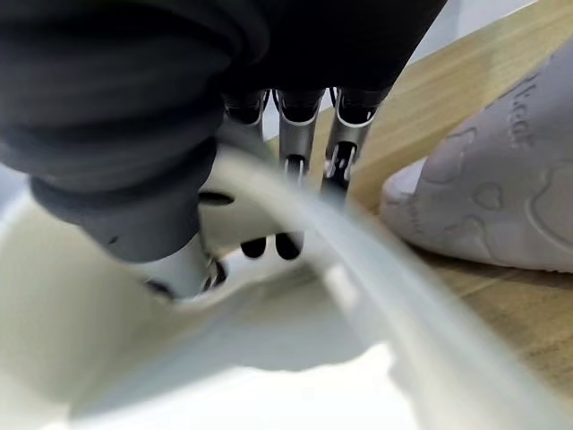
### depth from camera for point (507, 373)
About 0.082 metres.

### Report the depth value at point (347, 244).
About 0.098 metres.

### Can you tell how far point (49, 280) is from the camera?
About 0.101 metres.

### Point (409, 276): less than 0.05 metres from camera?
No.

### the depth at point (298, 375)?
About 0.096 metres.

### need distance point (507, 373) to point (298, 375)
About 0.062 metres.

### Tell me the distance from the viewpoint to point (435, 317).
About 0.092 metres.

